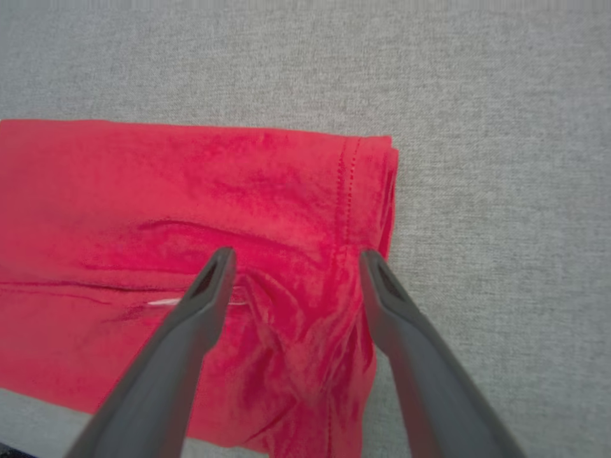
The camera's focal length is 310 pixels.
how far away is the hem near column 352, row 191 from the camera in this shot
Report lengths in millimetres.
Roughly 123mm.

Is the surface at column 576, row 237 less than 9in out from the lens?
Yes.

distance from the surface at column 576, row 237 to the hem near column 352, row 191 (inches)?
Roughly 3.5in.

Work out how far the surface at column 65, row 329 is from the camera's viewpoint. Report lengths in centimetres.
Roughly 14.9cm.

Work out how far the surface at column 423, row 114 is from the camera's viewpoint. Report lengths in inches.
Roughly 5.5in.

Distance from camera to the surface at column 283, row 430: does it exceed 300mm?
No.

